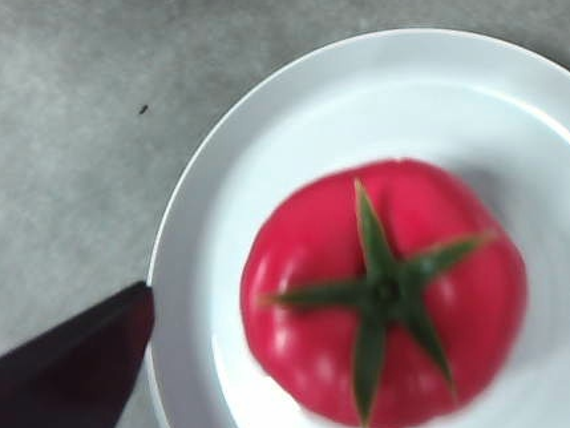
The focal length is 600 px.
The remaining forward travel before the fingers are even with the plate at pixel (569, 184) is 8 centimetres.
The lateral correction needed for the plate at pixel (569, 184) is to the right.
Distance from the fingertips to the tomato at pixel (383, 297): 3 centimetres.
